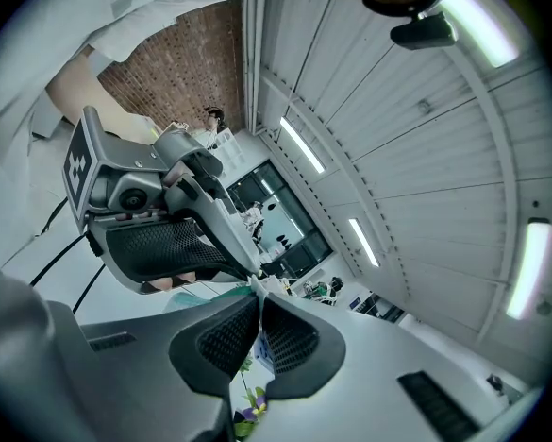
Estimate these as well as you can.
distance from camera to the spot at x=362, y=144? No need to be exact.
1.65 m
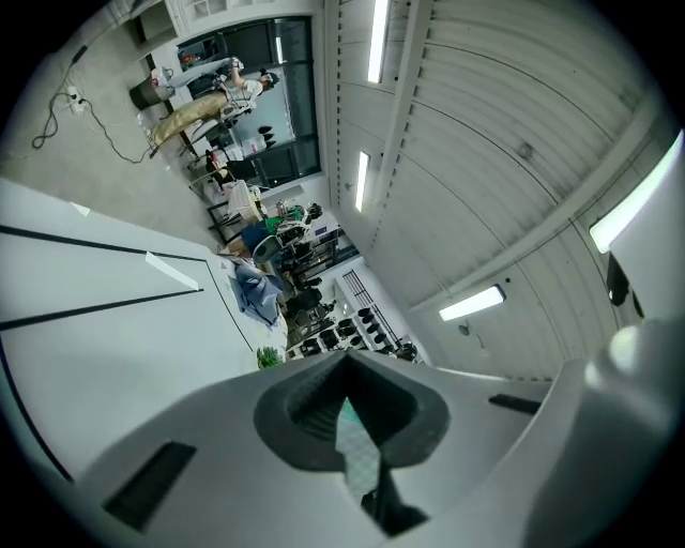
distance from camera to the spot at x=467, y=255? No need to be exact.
1.75 m
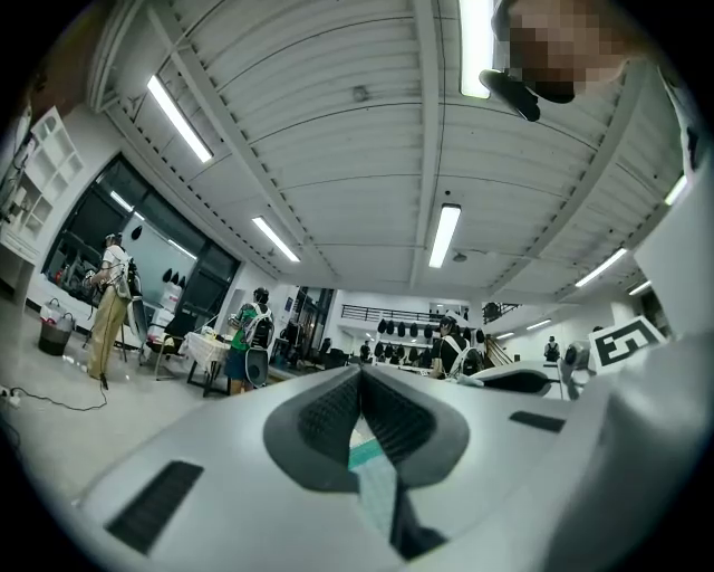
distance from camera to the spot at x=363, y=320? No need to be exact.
5.16 m
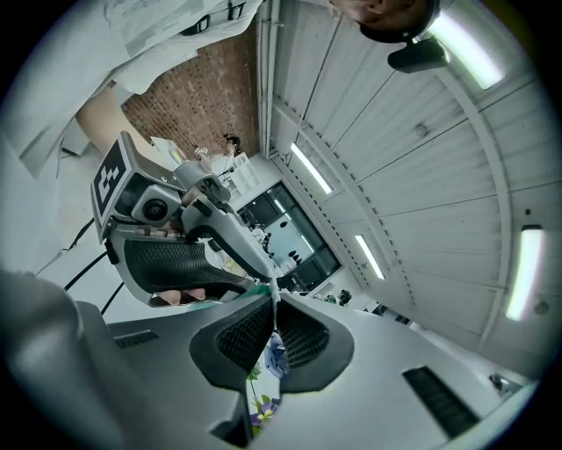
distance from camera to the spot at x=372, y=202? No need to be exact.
1.96 m
